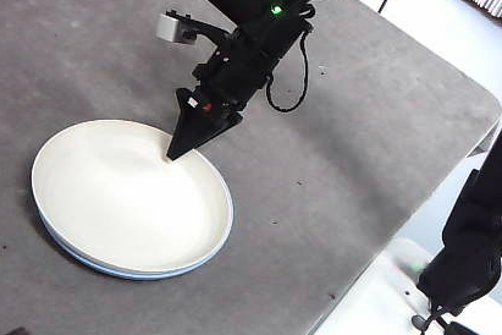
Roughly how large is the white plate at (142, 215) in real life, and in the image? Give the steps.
Real size ≈ 20.5 cm
Opposite edges: (42, 149), (216, 252)
Apparent size = √((216 - 42)² + (252 - 149)²) = 202 px
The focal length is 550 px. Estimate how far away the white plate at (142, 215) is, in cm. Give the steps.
Depth = focal length × real size / apparent size = 550 × 20.5 / 202 = 55.8 cm
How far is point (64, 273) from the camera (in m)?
0.51
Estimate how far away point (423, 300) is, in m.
0.62
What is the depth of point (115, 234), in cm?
55.0
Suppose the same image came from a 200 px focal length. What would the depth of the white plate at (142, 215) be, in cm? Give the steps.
Depth = focal length × real size / apparent size = 200 × 20.5 / 202 = 20.3 cm
